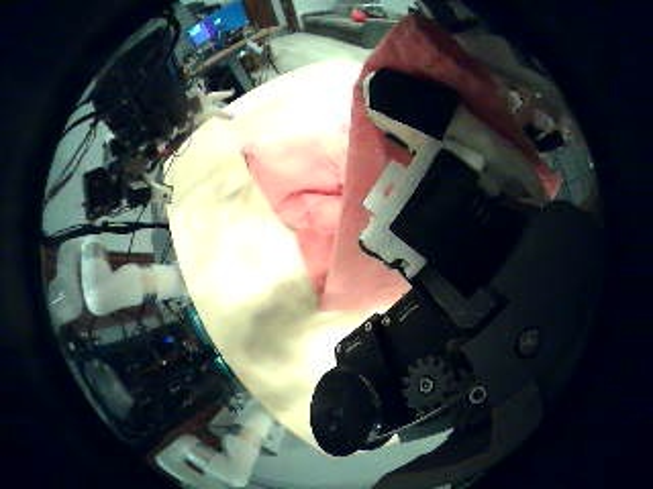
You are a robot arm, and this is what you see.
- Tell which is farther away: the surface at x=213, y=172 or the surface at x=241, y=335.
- The surface at x=213, y=172.
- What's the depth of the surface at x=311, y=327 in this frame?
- 26.4 cm.
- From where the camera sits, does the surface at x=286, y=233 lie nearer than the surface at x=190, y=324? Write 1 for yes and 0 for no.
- 1
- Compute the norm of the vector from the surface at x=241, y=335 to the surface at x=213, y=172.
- 39.6 cm.
